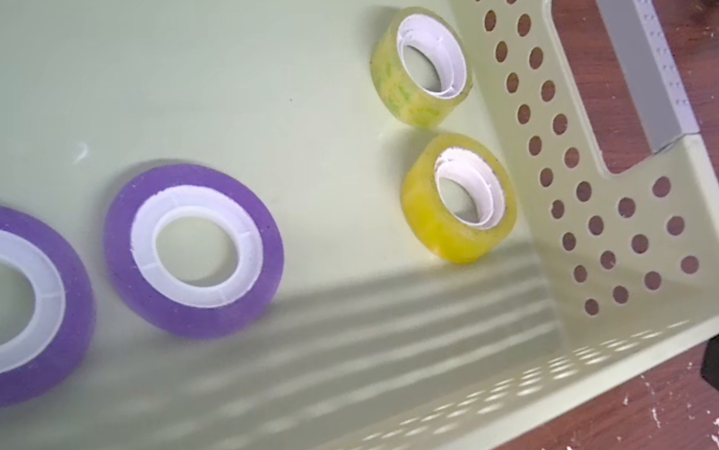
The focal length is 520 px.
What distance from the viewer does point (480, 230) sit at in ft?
0.727

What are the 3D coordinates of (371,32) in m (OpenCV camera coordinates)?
(0.007, -0.078, 0.257)

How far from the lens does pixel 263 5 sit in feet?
0.776

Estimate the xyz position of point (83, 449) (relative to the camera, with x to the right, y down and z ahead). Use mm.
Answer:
(-79, 61, 151)

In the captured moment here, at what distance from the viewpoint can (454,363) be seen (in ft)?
0.690

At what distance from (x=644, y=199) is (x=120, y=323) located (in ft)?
0.641

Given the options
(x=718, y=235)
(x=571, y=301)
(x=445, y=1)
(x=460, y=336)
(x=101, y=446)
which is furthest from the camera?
(x=445, y=1)

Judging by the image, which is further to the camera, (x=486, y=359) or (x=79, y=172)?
(x=486, y=359)

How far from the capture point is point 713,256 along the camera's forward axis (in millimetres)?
179

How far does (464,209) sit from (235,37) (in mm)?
112

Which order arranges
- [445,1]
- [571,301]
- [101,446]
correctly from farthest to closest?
[445,1] → [571,301] → [101,446]

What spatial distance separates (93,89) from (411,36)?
0.132 metres

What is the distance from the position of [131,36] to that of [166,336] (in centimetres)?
10.1

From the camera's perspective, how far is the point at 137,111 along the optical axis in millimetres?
198

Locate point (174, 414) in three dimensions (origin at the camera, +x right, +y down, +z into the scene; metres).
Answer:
(-0.058, 0.056, 0.163)

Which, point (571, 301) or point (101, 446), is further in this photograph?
point (571, 301)

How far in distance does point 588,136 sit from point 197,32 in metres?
0.161

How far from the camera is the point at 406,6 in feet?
0.894

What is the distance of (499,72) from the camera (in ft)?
0.869

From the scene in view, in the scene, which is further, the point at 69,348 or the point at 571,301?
the point at 571,301

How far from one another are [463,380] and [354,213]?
79 millimetres

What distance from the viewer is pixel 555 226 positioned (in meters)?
0.244

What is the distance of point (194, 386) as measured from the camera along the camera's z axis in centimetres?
16.9
